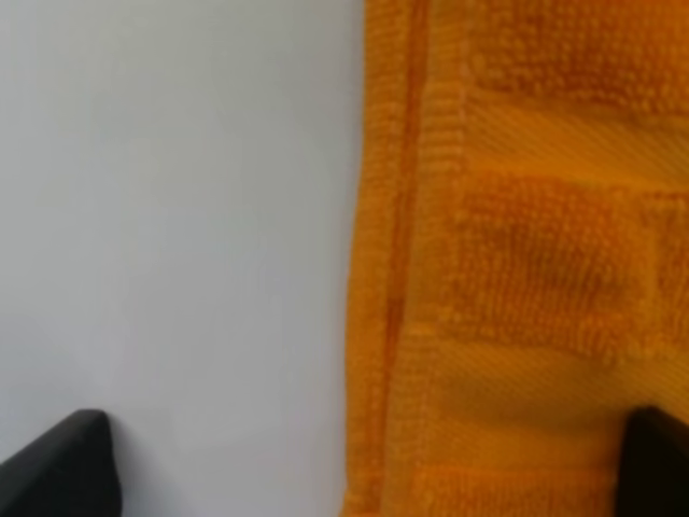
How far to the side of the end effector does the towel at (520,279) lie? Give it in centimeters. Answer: 2.3 centimeters to the right
